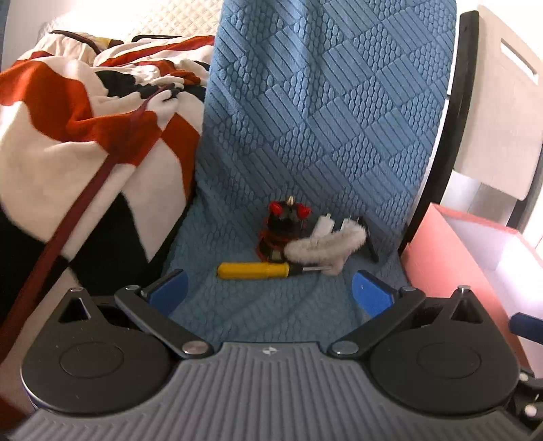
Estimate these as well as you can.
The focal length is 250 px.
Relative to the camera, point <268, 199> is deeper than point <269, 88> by 67 mm.
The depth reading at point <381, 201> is 369 mm.
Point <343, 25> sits 259 mm from the camera.
